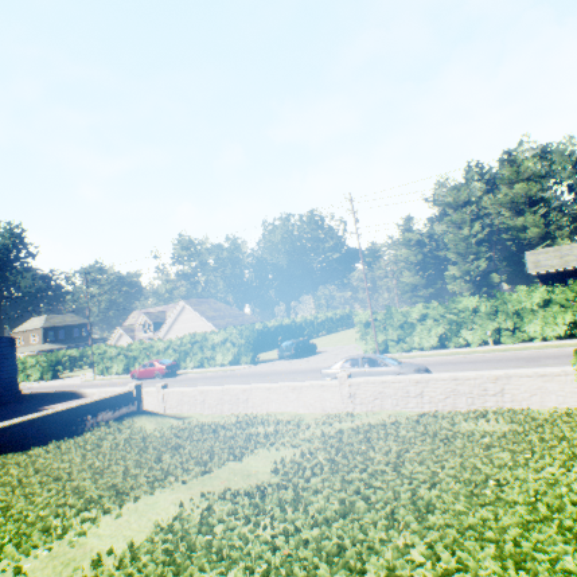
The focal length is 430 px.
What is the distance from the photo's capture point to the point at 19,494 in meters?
8.53

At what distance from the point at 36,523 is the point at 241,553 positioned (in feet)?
12.2

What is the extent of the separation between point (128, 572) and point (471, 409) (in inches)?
489

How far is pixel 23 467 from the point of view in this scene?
10.8 metres

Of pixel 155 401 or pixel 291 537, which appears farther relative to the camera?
pixel 155 401

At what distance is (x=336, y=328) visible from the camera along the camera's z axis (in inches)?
2973

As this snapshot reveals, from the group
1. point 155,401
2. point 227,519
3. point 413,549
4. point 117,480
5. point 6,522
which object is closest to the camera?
point 413,549

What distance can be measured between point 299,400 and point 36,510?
11.5 meters

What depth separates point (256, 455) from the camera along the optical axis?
1106 centimetres

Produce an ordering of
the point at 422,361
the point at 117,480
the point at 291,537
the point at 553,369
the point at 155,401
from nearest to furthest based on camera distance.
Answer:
the point at 291,537
the point at 117,480
the point at 553,369
the point at 155,401
the point at 422,361

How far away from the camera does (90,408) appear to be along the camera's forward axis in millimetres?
17142

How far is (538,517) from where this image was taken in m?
5.84

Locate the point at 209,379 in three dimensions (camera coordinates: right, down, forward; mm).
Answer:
(-6062, 6817, 32588)

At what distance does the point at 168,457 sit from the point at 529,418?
32.3ft

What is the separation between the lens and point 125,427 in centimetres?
1685

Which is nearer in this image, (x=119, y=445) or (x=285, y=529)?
(x=285, y=529)

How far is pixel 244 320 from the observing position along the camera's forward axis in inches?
2297

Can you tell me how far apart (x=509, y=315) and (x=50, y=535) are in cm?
2851

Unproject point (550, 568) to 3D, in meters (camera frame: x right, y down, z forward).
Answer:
(2.64, 2.82, 4.74)

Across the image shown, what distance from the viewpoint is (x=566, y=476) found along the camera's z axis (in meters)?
7.32

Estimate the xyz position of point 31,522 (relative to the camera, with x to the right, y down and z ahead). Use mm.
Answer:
(-4177, 3774, 7020)

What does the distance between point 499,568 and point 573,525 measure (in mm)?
1530

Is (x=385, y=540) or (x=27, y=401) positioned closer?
(x=385, y=540)
